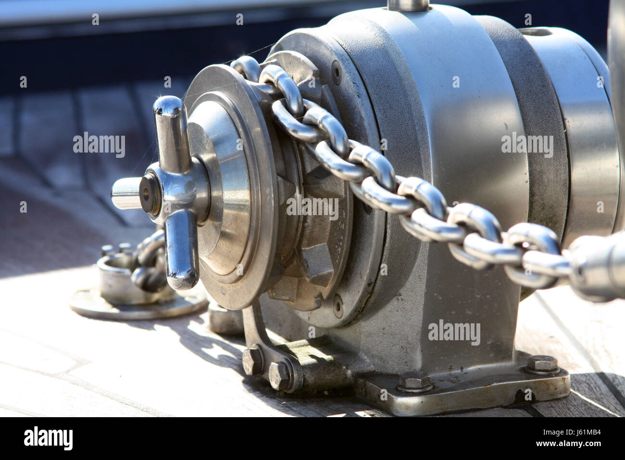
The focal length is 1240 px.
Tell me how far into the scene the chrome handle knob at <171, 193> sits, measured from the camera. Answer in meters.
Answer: 0.891 meters.
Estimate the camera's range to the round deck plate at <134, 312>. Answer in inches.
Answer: 42.9 inches.
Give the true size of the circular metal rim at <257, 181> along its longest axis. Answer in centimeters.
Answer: 16.7 centimeters.
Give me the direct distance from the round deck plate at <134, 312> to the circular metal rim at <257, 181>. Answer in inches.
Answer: 10.5 inches.
